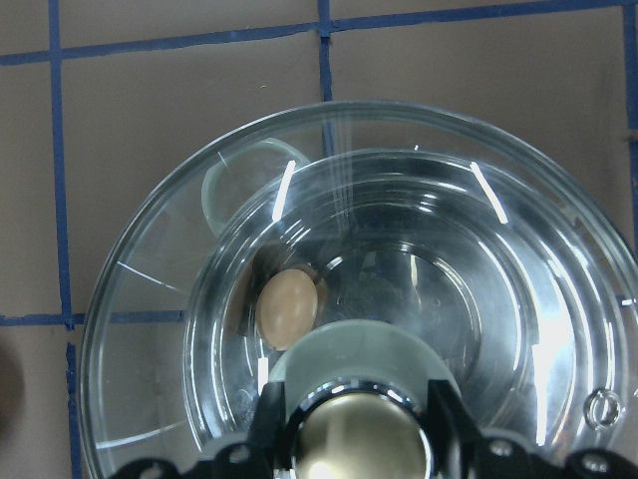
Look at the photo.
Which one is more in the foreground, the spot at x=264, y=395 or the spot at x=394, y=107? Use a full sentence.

When the spot at x=264, y=395 and the spot at x=394, y=107 are compared by distance to the camera, the closer is the spot at x=264, y=395.

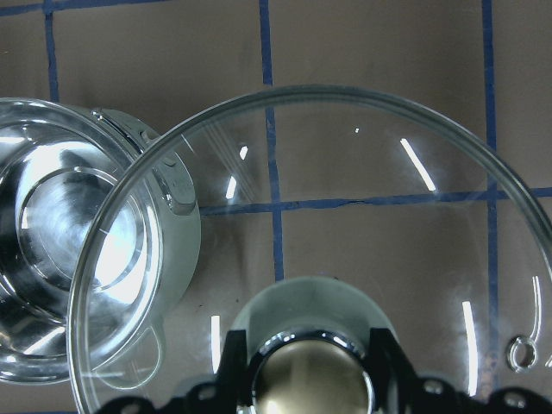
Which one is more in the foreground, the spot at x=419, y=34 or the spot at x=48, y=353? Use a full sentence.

When the spot at x=419, y=34 and the spot at x=48, y=353 are compared by distance to the camera, the closer is the spot at x=48, y=353.

